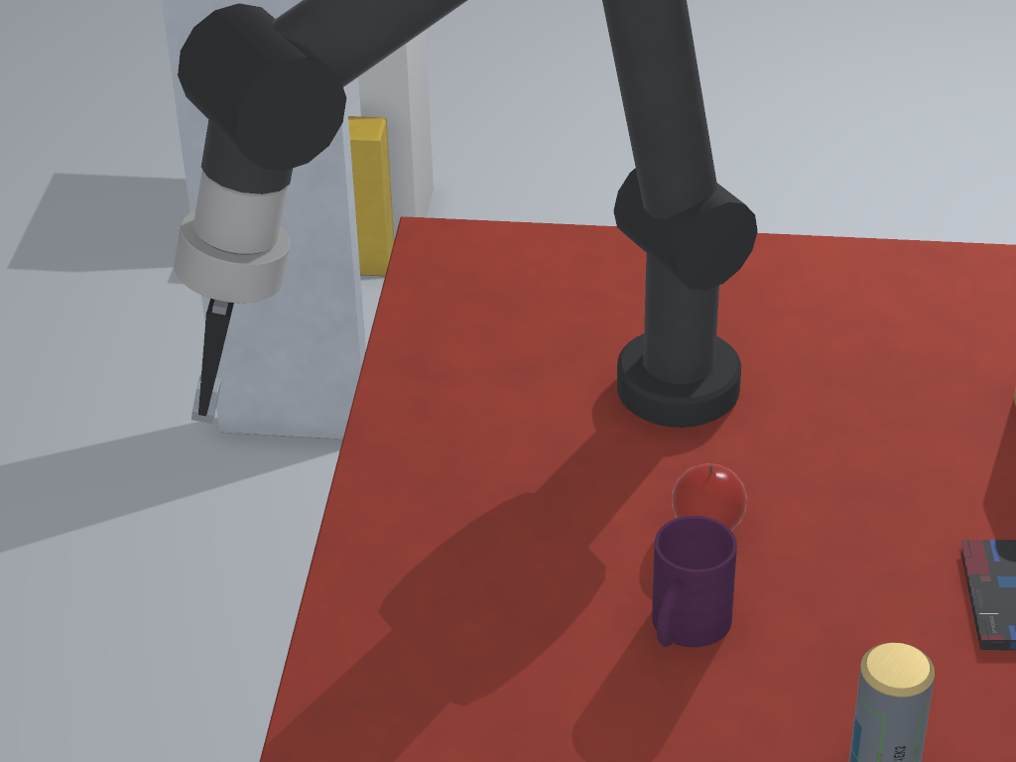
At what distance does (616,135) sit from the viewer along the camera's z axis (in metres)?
3.507

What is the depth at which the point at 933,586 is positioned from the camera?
1790 millimetres

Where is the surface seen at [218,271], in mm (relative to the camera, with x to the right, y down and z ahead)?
(-214, -81, 1573)

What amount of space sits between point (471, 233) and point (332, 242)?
0.530 meters

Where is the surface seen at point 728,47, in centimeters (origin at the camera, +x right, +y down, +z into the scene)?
(38.6, -58.4, 372.4)

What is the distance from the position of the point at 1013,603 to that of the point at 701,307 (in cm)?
37.8

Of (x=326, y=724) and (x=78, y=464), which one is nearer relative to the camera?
(x=326, y=724)

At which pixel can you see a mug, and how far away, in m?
(694, 581), 1.694 m

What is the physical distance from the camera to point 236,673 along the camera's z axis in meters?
2.577

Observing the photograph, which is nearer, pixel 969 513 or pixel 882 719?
pixel 882 719

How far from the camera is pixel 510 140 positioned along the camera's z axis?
3501 mm

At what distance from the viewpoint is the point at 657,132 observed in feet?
5.799

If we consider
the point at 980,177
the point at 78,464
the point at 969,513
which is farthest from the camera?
the point at 980,177

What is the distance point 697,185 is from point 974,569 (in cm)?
40.0

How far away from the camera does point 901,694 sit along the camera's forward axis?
59.85 inches

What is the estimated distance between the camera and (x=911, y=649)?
1.550 metres

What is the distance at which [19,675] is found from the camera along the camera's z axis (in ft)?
8.469

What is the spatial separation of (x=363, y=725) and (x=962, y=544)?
1.760ft
